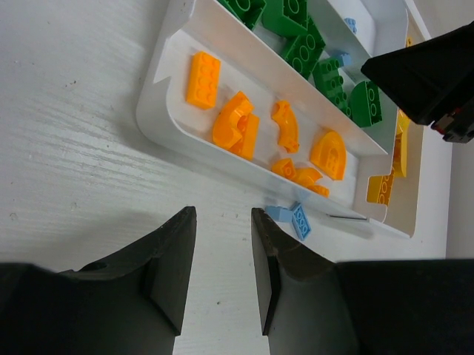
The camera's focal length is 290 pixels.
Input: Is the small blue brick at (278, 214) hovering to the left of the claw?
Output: No
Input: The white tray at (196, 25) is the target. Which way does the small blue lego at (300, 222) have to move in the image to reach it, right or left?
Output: left
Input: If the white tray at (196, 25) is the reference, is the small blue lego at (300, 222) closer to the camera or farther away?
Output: farther
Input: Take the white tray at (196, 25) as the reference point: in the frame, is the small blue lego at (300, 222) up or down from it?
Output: down
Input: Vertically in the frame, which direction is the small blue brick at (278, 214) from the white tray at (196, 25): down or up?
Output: down
